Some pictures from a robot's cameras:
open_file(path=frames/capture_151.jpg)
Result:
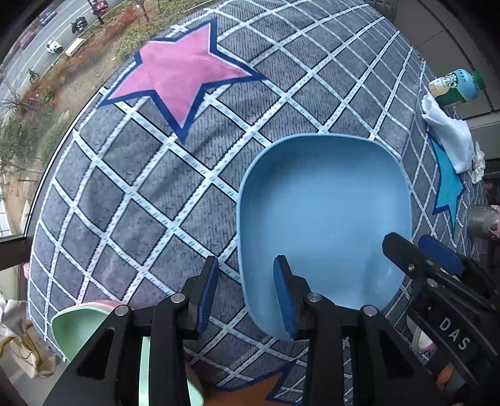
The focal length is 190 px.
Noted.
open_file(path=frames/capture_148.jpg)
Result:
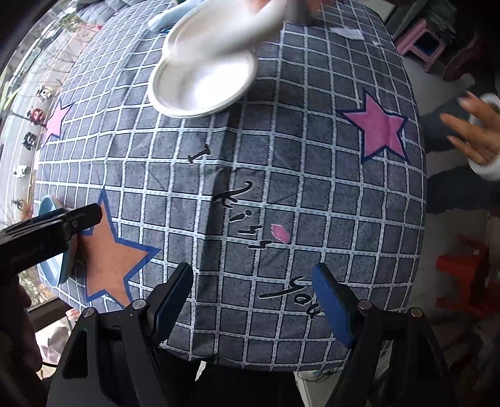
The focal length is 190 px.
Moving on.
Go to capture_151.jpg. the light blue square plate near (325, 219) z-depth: 12.3 centimetres
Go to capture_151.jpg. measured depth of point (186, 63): 10.4 centimetres
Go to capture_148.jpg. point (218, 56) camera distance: 18.0 centimetres
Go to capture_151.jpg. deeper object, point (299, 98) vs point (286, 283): Point (299, 98)
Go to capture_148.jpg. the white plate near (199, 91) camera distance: 20.1 centimetres
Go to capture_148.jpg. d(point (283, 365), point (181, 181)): 26.7 centimetres
